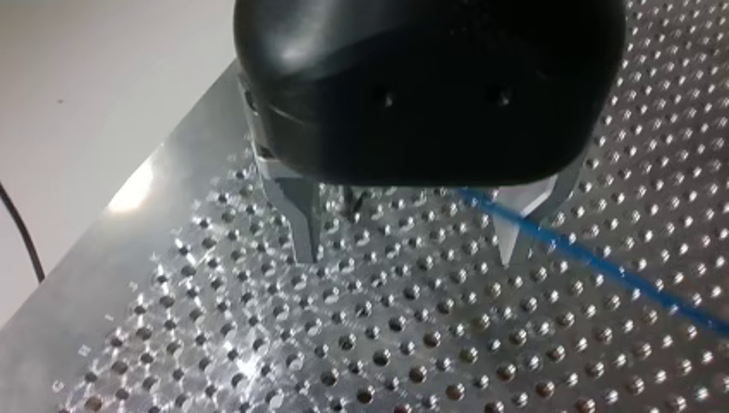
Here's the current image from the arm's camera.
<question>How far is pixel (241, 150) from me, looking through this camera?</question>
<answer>13.6in</answer>
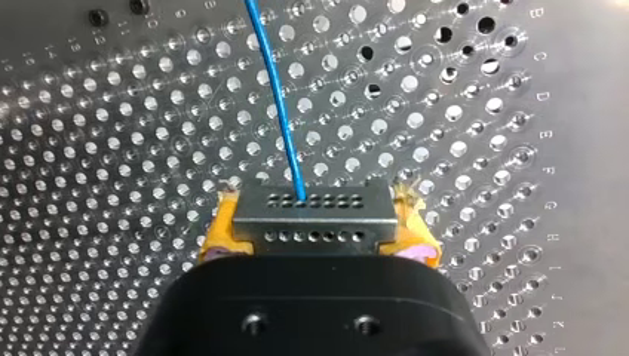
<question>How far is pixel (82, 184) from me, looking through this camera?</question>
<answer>13.0in</answer>
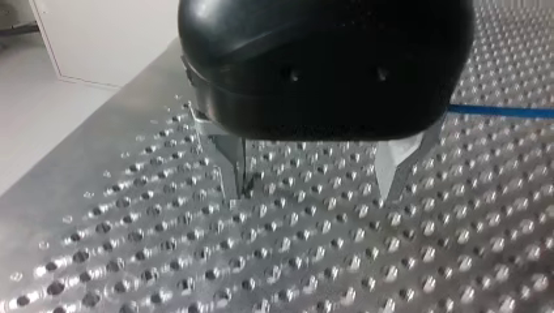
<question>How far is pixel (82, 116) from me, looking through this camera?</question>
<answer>57.8in</answer>
